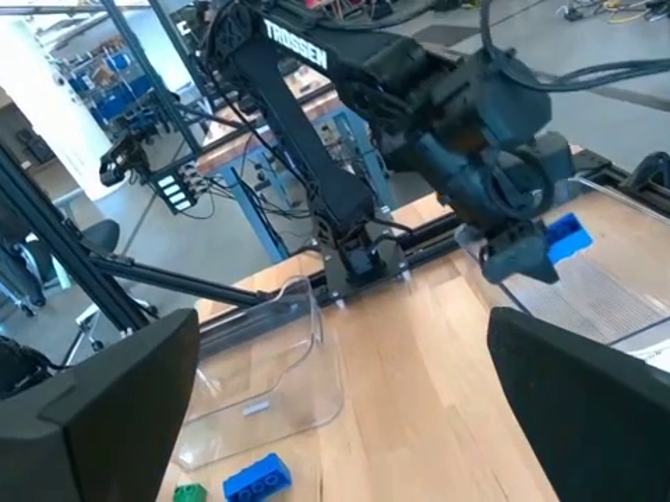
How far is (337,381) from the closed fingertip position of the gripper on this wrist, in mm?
478

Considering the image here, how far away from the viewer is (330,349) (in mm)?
617

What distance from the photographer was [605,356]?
0.263ft

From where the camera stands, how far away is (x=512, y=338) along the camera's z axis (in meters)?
0.10

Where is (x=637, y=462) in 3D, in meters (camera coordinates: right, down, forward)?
(0.045, 0.031, 0.069)

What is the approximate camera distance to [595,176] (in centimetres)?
65.2

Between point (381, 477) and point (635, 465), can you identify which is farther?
point (381, 477)

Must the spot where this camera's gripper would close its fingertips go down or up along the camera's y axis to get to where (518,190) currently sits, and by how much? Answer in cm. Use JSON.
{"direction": "up", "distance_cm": 7.2}

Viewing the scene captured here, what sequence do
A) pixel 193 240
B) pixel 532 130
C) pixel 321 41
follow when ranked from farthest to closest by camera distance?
pixel 193 240 → pixel 321 41 → pixel 532 130

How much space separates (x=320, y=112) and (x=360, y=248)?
135.3 centimetres

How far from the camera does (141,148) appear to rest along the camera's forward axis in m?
1.92

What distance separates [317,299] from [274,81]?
0.32m

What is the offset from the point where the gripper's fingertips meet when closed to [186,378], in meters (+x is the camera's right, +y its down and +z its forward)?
(-0.036, 0.009, -0.017)

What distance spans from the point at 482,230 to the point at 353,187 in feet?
0.79

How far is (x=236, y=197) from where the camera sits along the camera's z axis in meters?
1.92

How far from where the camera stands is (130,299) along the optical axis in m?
0.67

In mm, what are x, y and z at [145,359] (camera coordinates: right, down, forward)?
(-32, 18, 75)

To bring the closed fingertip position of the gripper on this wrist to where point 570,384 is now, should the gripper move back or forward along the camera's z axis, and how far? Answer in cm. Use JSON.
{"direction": "back", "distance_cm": 2.8}

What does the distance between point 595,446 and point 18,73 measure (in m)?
5.30

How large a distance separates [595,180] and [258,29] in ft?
1.64

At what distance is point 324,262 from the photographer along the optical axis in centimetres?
74.1

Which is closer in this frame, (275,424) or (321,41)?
(321,41)

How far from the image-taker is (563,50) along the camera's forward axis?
3.44 metres

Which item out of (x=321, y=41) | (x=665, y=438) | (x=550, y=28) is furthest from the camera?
(x=550, y=28)

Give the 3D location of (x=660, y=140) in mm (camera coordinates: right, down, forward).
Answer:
(1473, -503, 2102)

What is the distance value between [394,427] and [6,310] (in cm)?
430.4

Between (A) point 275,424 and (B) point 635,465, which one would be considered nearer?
(B) point 635,465
